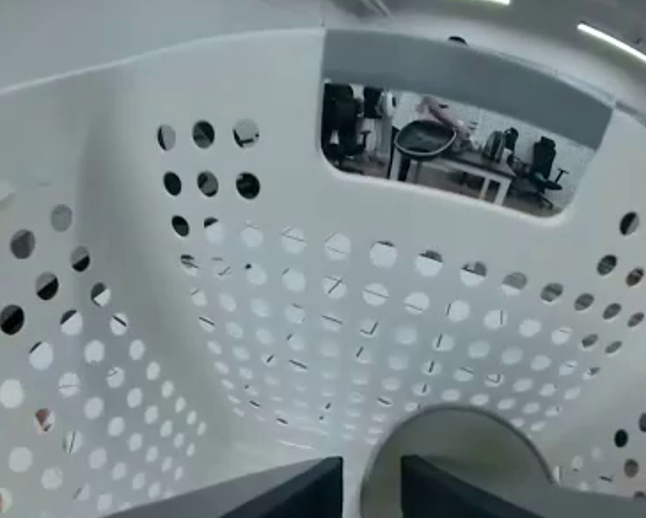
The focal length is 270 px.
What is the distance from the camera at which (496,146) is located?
1761mm

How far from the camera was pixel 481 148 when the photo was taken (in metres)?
1.965

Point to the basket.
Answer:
(327, 323)

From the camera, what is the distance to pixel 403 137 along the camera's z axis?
1.603m

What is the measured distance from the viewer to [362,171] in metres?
3.806

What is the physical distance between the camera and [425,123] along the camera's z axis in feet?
5.477

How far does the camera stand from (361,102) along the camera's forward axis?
2.910 m

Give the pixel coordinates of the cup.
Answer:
(462,472)

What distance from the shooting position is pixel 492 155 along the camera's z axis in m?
1.811

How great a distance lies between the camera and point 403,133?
5.316 feet
